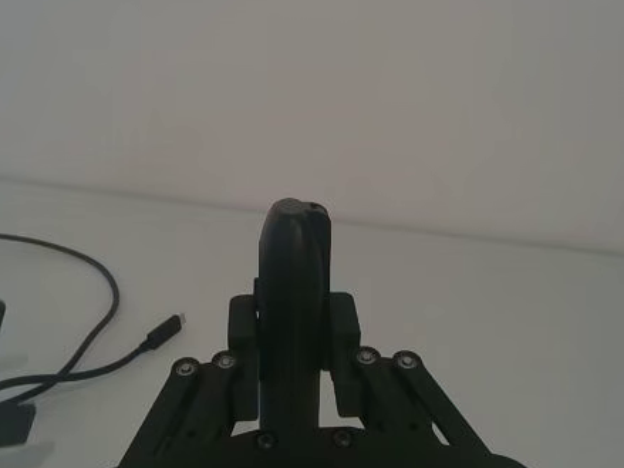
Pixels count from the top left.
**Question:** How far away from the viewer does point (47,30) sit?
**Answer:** Looks like 51.0 cm.

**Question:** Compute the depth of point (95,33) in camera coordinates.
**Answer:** About 50.6 cm from the camera.

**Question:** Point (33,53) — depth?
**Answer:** Somewhere near 52.5 cm.

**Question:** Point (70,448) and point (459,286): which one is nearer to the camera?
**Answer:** It looks like point (70,448) is nearer.

